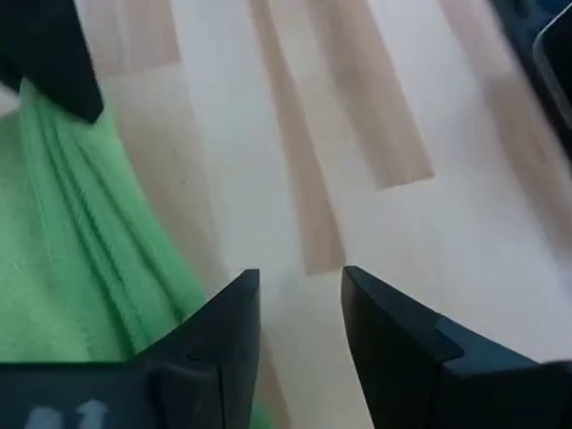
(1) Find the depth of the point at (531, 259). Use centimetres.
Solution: 15.0 cm
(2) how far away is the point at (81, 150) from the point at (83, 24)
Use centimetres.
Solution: 7.3 cm
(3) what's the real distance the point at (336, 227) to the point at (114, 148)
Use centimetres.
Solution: 8.7 cm
